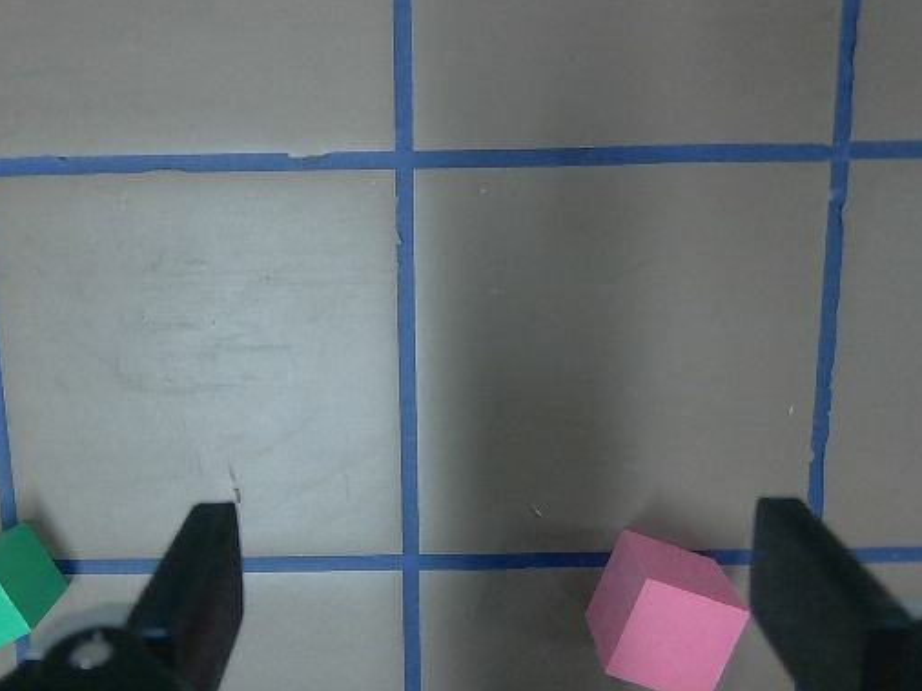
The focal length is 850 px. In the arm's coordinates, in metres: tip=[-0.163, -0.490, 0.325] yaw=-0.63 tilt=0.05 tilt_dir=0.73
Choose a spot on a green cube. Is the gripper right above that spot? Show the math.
Green cube: at (0, 587)
Going straight down, the gripper lands at: (461, 292)
Offset right in the picture ~ -0.248 m
Offset up in the picture ~ -0.150 m
Picture right, in the arm's axes = (cos(yaw), sin(yaw)) = (cos(-0.63), sin(-0.63)) = (0.808, -0.589)
Picture up, in the arm's axes = (-sin(yaw), cos(yaw)) = (0.589, 0.808)
Move = offset right * picture right + offset up * picture up = -0.248 * (0.808, -0.589) + (-0.150) * (0.589, 0.808) = (-0.289, 0.025) m
New position = tip + move = (-0.163, -0.490) + (-0.289, 0.025) = (-0.452, -0.465) m
Length of the move = sqrt((-0.289)**2 + 0.025**2) = 0.290 m
Lined up (within 0.02 m)? 0.290 >= 0.02, so no
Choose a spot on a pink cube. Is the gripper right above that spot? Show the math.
Pink cube: at (667, 615)
Going straight down, the gripper lands at: (461, 292)
Offset right in the picture ~ 0.104 m
Offset up in the picture ~ -0.163 m
Picture right, in the arm's axes = (cos(yaw), sin(yaw)) = (cos(-0.63), sin(-0.63)) = (0.808, -0.589)
Picture up, in the arm's axes = (-sin(yaw), cos(yaw)) = (0.589, 0.808)
Move = offset right * picture right + offset up * picture up = 0.104 * (0.808, -0.589) + (-0.163) * (0.589, 0.808) = (-0.012, -0.193) m
New position = tip + move = (-0.163, -0.490) + (-0.012, -0.193) = (-0.175, -0.683) m
Length of the move = sqrt((-0.012)**2 + (-0.193)**2) = 0.193 m
Lined up (within 0.02 m)? 0.193 >= 0.02, so no
